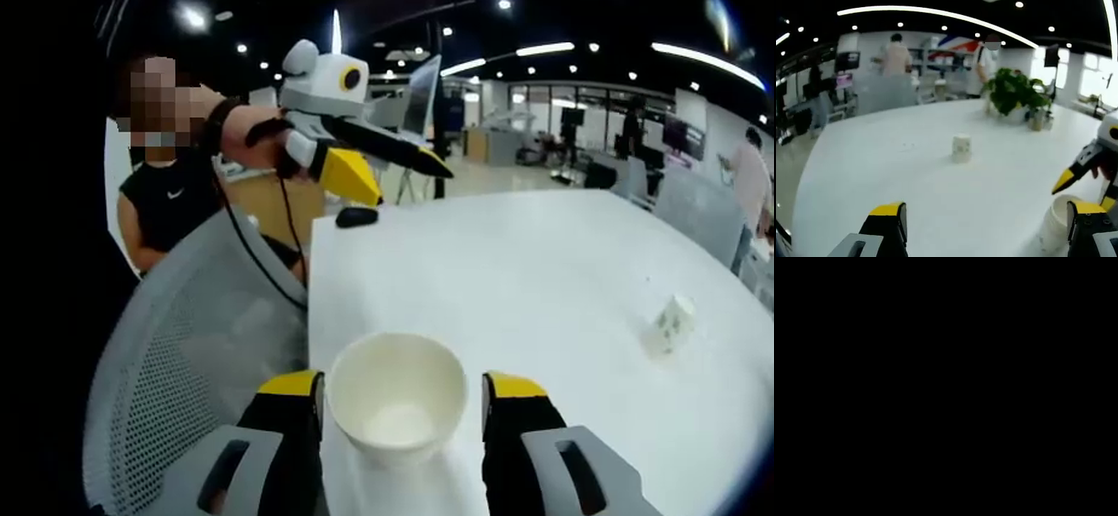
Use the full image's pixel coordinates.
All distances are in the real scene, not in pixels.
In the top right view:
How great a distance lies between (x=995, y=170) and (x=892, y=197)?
0.294 meters

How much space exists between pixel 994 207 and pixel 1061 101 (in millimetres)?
5435

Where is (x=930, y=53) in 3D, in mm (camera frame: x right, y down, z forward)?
(-686, -2574, 4822)

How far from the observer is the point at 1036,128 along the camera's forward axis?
0.696 meters

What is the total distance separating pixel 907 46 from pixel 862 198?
519.9 centimetres

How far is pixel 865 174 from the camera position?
391 millimetres

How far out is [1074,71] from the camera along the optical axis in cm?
347.9

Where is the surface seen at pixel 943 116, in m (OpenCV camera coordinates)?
(-0.021, -0.070, 0.882)

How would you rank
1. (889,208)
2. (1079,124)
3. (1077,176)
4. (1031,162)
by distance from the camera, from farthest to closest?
(1079,124)
(1031,162)
(1077,176)
(889,208)

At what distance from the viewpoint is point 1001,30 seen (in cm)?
377.5

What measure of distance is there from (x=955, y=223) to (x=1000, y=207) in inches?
4.28

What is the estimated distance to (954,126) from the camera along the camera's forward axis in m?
0.737

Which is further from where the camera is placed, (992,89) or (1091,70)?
(1091,70)

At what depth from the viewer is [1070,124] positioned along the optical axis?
0.838 m

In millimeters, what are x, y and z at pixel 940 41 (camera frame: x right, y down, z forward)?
(-395, -3115, 4855)

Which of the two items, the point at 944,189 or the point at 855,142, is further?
the point at 855,142

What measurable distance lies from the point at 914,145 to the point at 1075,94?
5352mm

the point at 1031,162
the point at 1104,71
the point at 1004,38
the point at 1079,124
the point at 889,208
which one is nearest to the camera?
the point at 889,208

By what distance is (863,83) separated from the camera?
0.950 m

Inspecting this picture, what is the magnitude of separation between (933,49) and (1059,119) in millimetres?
4912

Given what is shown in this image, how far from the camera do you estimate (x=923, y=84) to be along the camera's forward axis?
8.242ft

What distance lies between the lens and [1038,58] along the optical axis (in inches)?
175.14

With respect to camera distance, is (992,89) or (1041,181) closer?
(1041,181)
